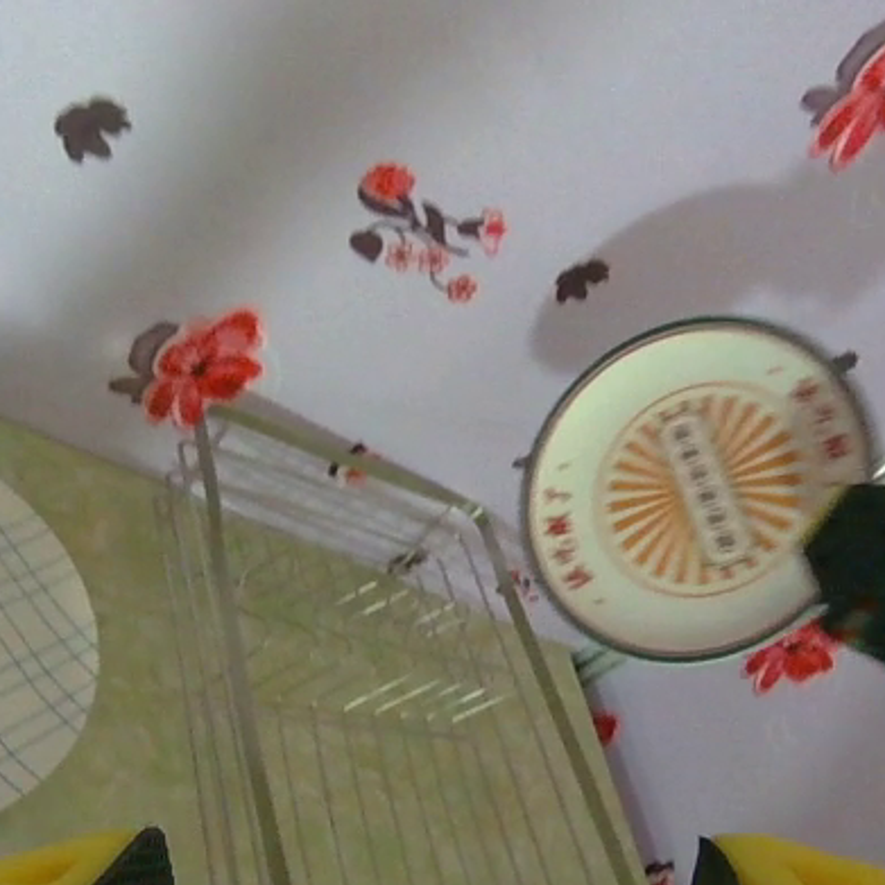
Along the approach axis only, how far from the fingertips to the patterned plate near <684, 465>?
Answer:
358 millimeters
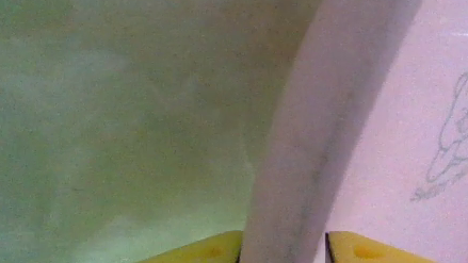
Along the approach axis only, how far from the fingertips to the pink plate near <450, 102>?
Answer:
38 millimeters
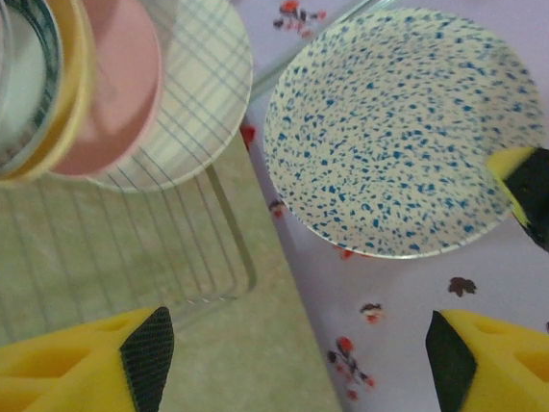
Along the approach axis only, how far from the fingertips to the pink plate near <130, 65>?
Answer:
304 millimeters
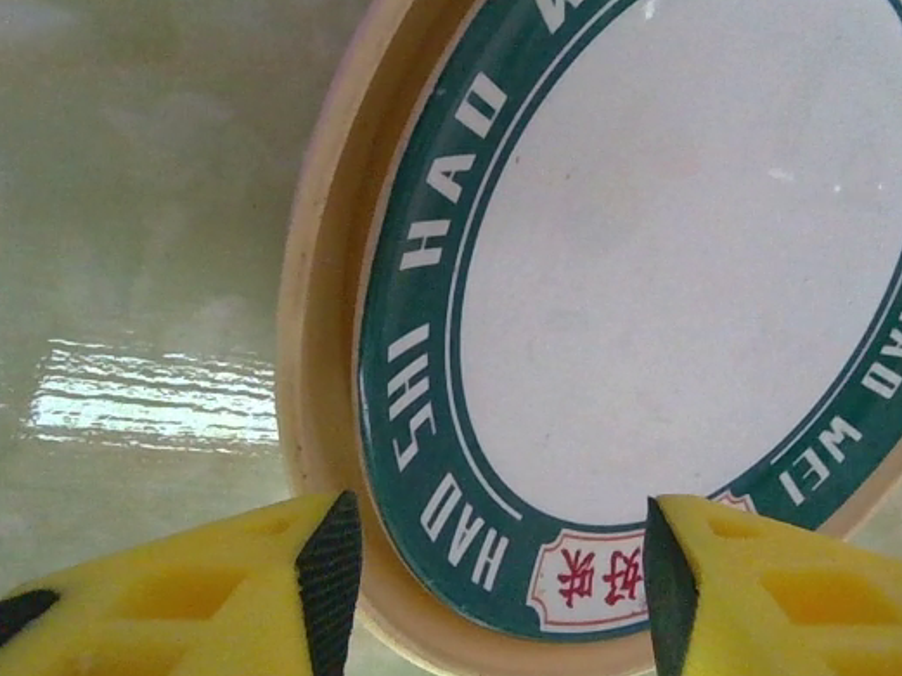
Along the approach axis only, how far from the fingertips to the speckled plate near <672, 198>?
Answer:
66 millimeters
